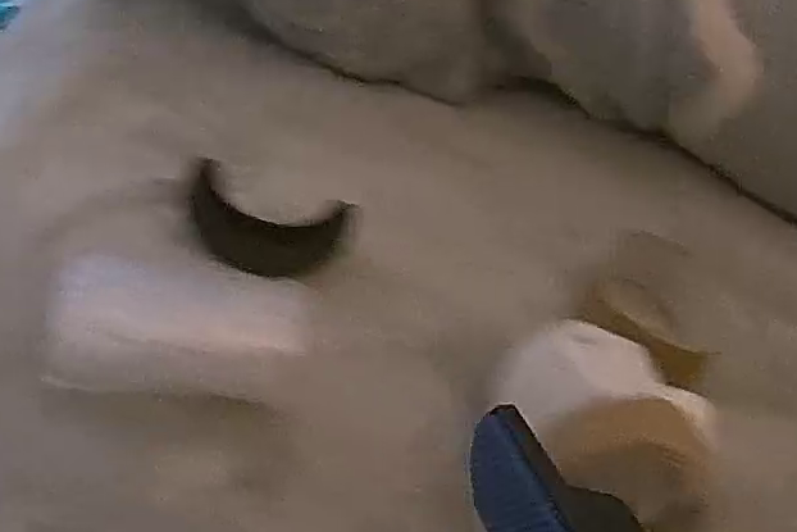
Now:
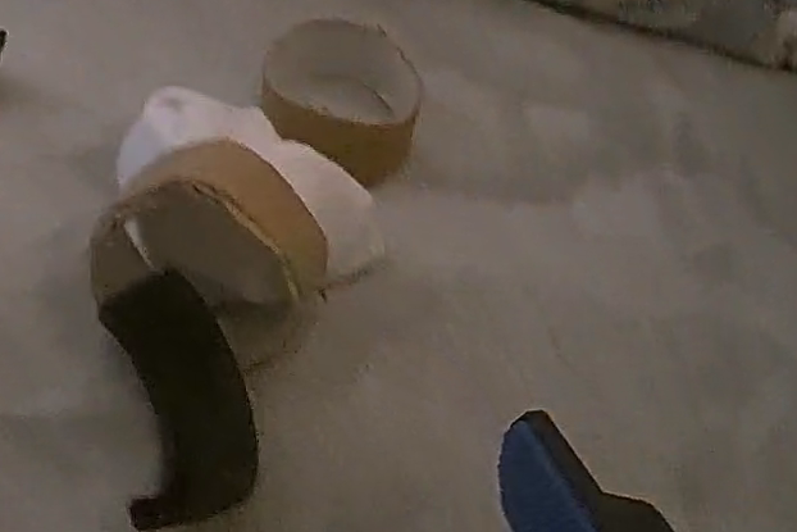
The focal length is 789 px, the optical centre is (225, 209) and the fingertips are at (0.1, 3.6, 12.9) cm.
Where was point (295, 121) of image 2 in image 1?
[660, 354]
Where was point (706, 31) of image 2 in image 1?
out of view
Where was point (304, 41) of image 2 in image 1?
[624, 254]
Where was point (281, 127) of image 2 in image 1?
[660, 366]
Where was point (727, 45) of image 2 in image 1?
out of view
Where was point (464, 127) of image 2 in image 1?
[734, 341]
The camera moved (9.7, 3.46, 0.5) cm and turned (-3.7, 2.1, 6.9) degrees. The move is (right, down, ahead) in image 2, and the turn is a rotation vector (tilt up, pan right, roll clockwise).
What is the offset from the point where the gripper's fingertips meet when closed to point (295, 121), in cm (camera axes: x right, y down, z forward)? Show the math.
Match in image 1: (660, 354)
Lens distortion: too large to triangulate
Depth by eye ≈ 21.2 cm
Right of the camera = (x - centre x) × depth / focal length = (295 - 225) × 21.2 / 789 = 1.9 cm
Down from the camera = (y - centre y) × depth / focal length = (121 - 209) × 21.2 / 789 = -2.4 cm
From the fingertips = (right, down, depth) - fingertips = (1.9, -2.4, 21.2) - (0.1, 3.6, 12.9) = (1.8, -6.0, 8.3) cm
Between the fingers? no
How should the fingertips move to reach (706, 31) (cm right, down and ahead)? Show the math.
Match in image 1: out of view, so can't triangulate
Depth by eye ≈ 25.8 cm
Right of the camera ≈ 18.6 cm
Down from the camera ≈ -6.9 cm
From the fingertips = (right, down, depth) - fingertips = (18.6, -6.9, 25.8) - (0.1, 3.6, 12.9) = (18.5, -10.5, 12.9) cm
Between the fingers? no
